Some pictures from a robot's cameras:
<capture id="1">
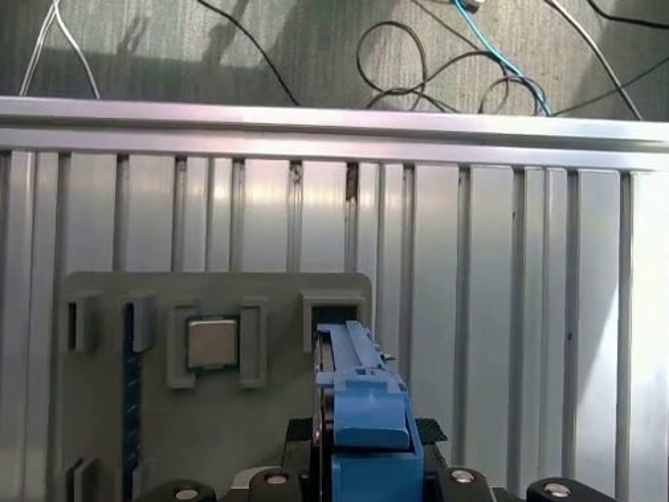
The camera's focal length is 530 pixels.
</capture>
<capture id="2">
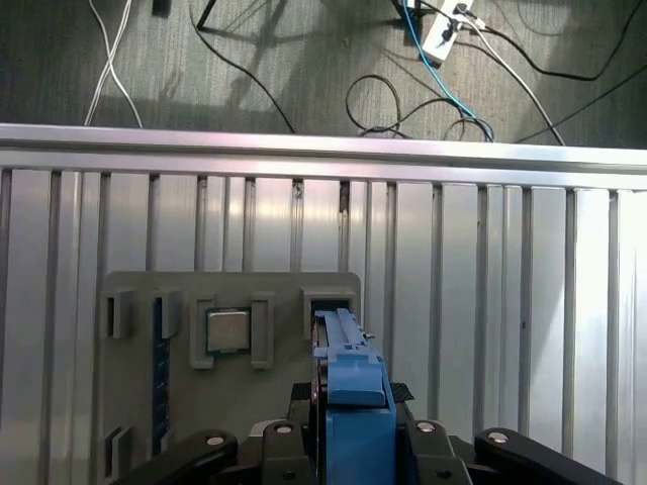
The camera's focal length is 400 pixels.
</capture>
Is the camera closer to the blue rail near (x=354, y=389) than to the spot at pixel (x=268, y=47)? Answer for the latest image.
Yes
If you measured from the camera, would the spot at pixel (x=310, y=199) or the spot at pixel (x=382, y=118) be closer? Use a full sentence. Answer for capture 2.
Out of the spot at pixel (x=310, y=199) and the spot at pixel (x=382, y=118), closest to the camera is the spot at pixel (x=310, y=199).
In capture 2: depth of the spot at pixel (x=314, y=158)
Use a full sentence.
Measured from the camera, the spot at pixel (x=314, y=158) is 0.342 m away.
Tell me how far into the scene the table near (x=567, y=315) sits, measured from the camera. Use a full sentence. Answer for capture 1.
The picture puts the table near (x=567, y=315) at a depth of 0.385 m.
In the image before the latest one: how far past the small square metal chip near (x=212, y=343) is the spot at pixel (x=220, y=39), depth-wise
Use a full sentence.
Relative to the small square metal chip near (x=212, y=343), the spot at pixel (x=220, y=39) is further back by 0.855 m.
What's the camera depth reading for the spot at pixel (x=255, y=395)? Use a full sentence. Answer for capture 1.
The spot at pixel (x=255, y=395) appears at a camera distance of 0.354 m.
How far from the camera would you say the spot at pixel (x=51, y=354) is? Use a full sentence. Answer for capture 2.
The spot at pixel (x=51, y=354) is at a depth of 0.328 m.
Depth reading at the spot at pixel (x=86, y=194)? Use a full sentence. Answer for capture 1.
Judging by eye, the spot at pixel (x=86, y=194) is 0.358 m from the camera.
